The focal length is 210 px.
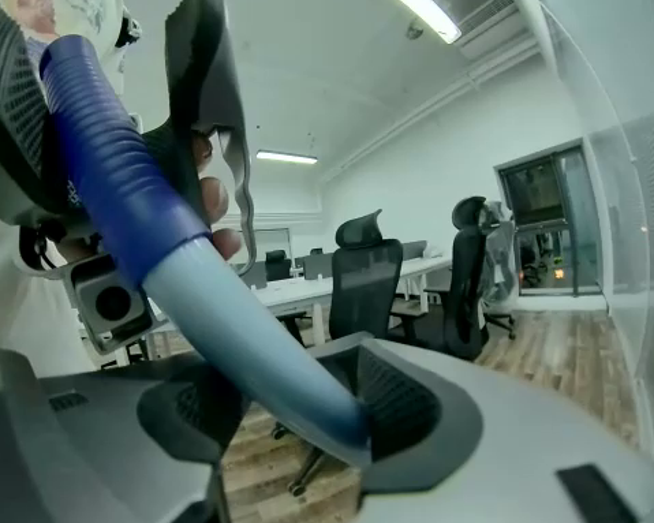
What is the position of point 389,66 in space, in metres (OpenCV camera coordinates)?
(1.088, -3.014, 2.380)

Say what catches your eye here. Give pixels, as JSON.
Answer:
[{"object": "pale pole", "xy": [251, 328]}]

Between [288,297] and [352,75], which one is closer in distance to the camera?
[288,297]

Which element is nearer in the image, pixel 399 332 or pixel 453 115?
pixel 399 332

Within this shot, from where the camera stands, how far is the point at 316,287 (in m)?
1.774

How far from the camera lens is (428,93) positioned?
2.829 meters

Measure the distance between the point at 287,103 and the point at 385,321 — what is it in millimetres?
3828

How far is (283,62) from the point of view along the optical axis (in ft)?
6.942

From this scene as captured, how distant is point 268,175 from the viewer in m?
4.918

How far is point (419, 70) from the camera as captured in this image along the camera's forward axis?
8.019 feet

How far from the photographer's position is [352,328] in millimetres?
1138

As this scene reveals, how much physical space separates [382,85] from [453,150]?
165.3cm

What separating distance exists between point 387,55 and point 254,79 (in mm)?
2071

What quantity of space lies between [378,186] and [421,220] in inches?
47.72

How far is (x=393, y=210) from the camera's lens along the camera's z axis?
3930 millimetres

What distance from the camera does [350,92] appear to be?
2922 mm

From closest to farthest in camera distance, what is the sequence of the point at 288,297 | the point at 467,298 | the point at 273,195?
1. the point at 467,298
2. the point at 288,297
3. the point at 273,195

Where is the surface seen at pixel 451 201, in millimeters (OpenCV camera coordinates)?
(2008, -916, 2992)
